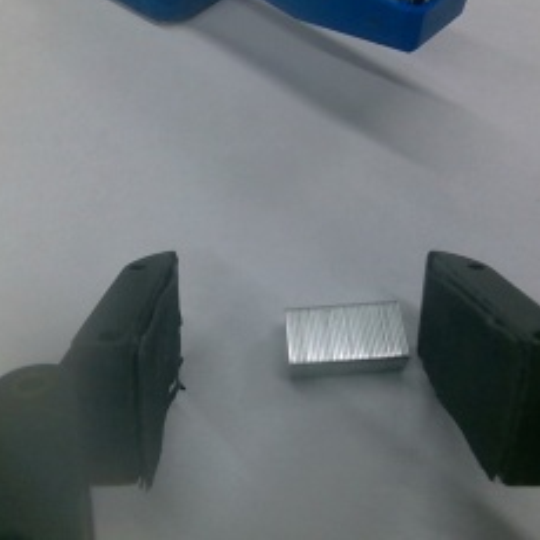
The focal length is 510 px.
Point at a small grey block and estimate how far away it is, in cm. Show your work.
Location: (343, 336)
Opposite edges: (287, 343), (404, 334)
Span in the image = √((404 - 287)² + (343 - 334)²) = 117 px
Actual span ≈ 2.4 cm
Distance from the camera = focal length · actual span / span in the image = 510 · 2.4 / 117 = 10.5 cm
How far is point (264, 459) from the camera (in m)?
0.098
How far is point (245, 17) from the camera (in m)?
0.170
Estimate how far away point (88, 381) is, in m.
0.064
